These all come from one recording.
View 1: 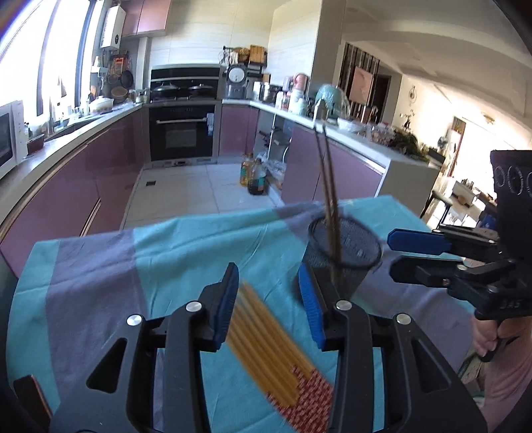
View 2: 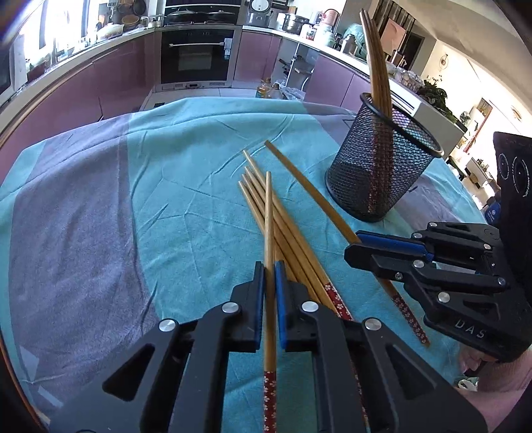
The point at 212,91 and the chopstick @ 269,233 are 2.2m apart.
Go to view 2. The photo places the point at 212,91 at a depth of 1.8m.
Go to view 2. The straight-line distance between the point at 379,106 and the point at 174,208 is 0.2m.
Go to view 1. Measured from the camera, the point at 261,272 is 0.3m away.
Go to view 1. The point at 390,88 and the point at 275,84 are 2.9m apart.
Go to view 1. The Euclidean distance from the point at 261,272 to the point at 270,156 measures 1.6m.
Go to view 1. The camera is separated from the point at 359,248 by 0.2m.
